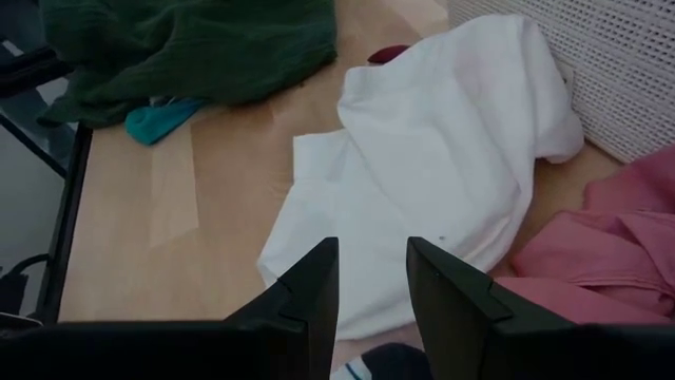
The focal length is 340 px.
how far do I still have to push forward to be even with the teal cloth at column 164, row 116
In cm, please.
26.9 centimetres
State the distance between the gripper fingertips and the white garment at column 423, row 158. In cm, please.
12.2 centimetres
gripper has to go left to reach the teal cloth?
Yes
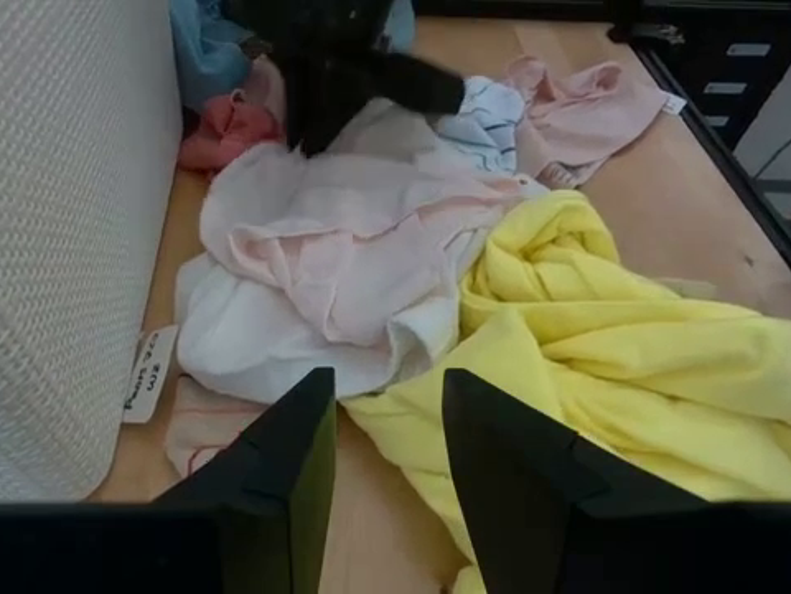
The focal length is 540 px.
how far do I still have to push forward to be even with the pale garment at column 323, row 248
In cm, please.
18.6 centimetres
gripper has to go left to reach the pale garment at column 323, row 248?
Yes
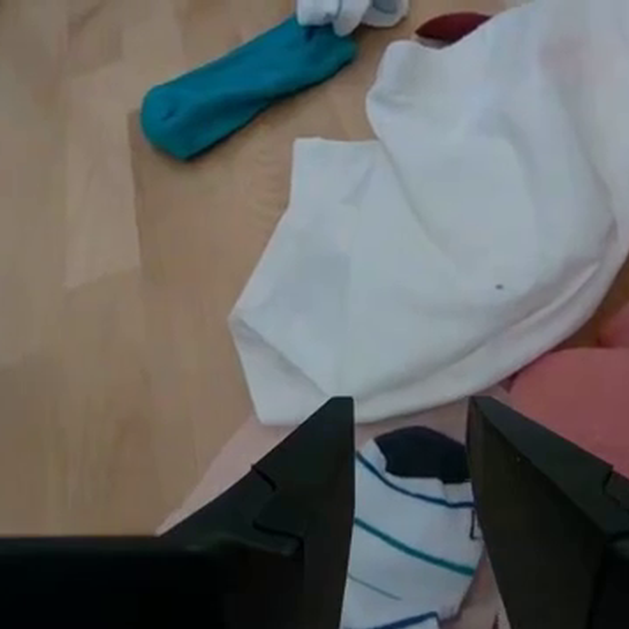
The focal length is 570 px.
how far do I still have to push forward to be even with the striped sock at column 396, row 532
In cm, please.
6.2 centimetres
